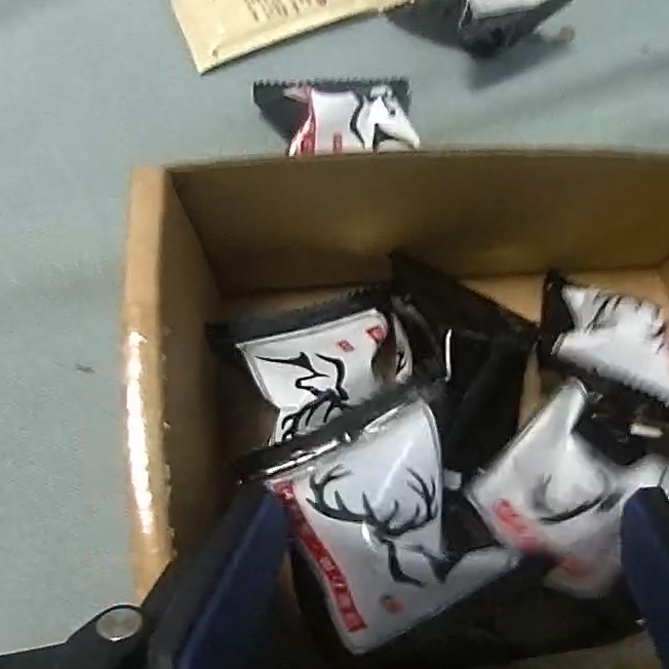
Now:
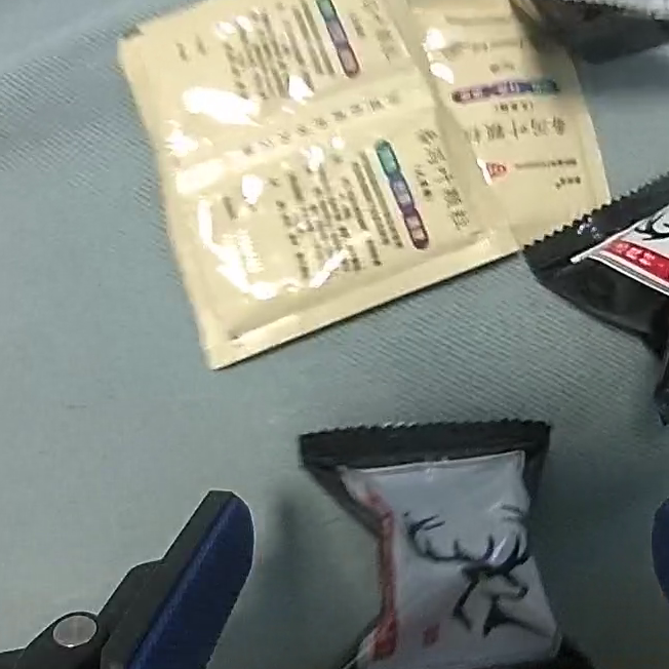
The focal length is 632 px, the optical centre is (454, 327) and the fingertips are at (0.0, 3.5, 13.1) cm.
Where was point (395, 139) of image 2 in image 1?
out of view
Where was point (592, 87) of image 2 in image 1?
out of view
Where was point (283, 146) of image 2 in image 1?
out of view
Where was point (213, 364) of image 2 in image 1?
[200, 70]
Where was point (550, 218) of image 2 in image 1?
out of view
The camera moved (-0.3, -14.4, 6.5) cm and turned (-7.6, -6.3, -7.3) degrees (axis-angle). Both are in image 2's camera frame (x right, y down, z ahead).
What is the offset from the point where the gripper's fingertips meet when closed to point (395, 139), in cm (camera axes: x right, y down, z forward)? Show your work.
In image 1: out of view, so can't triangulate
Depth ≈ 14.7 cm
Right of the camera = (x - centre x) · depth / focal length = (395 - 454) · 14.7 / 632 = -1.4 cm
Down from the camera = (y - centre y) · depth / focal length = (139 - 327) · 14.7 / 632 = -4.4 cm
From the fingertips = (right, down, depth) - fingertips = (-1.4, -4.4, 14.7) - (0.0, 3.5, 13.1) = (-1.4, -7.9, 1.6) cm
Is that point where the fingertips would close? no
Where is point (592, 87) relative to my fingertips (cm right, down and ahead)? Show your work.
In image 1: out of view, so can't triangulate
Depth ≈ 15.9 cm
Right of the camera ≈ 3.7 cm
Down from the camera ≈ -6.5 cm
From the fingertips = (right, down, depth) - fingertips = (3.7, -6.5, 15.9) - (0.0, 3.5, 13.1) = (3.7, -10.0, 2.8) cm
Is that point where the fingertips would close? no
